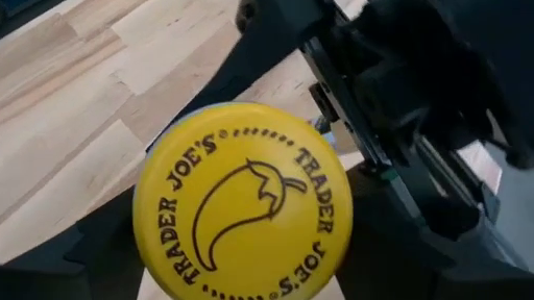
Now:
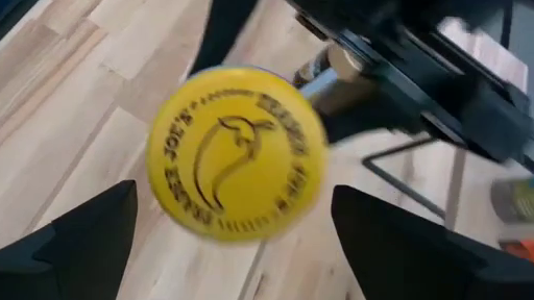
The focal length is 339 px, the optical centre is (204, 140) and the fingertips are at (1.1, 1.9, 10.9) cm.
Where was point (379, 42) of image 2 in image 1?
[393, 141]
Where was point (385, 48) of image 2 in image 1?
[396, 149]
